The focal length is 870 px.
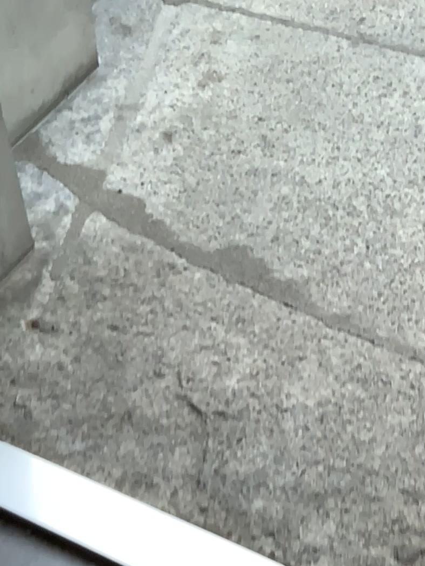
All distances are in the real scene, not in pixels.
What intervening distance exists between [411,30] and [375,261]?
3.36 feet

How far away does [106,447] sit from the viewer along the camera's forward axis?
1.55 meters

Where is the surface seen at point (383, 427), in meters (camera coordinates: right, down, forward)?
(0.31, 0.26, 1.57)

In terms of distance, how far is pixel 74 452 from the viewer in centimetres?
154

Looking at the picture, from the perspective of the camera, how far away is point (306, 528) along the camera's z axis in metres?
1.41

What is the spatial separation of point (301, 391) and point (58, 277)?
597 millimetres

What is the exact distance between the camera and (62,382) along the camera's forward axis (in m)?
1.66

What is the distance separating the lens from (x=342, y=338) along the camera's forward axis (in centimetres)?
173

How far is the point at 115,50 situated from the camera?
2.58 m

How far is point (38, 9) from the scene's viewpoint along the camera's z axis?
2120 mm

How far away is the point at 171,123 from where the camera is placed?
90.6 inches

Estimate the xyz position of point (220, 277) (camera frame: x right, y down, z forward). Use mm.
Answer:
(18, -11, 1875)

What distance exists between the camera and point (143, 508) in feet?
4.72

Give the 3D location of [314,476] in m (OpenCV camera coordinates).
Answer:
(0.18, 0.34, 1.49)
